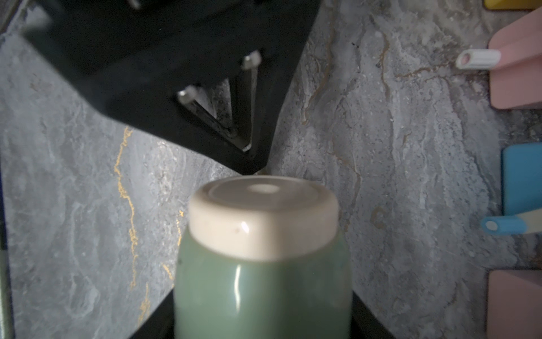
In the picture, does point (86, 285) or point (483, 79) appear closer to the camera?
point (86, 285)

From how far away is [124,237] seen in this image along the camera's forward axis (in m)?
0.122

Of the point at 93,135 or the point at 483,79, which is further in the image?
the point at 483,79

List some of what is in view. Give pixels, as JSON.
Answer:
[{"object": "cream cap", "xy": [264, 216]}, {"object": "pencil sharpener", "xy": [264, 287]}]

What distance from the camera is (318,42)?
0.132 m

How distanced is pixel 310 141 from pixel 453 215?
12.0cm

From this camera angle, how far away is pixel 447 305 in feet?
0.458

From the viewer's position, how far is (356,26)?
0.440 ft

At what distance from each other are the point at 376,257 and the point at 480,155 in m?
0.107

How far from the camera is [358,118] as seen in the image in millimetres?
134

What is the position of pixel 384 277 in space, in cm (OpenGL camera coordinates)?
(8.8, -7.5, -13.6)

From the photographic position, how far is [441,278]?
5.48 inches

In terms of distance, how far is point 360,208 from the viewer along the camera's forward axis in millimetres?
134

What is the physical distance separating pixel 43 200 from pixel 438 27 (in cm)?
29.1

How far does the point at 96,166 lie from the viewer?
0.397ft

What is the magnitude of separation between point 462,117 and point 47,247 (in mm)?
296

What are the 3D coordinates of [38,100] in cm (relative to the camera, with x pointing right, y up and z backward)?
(-14.1, 3.8, -11.9)
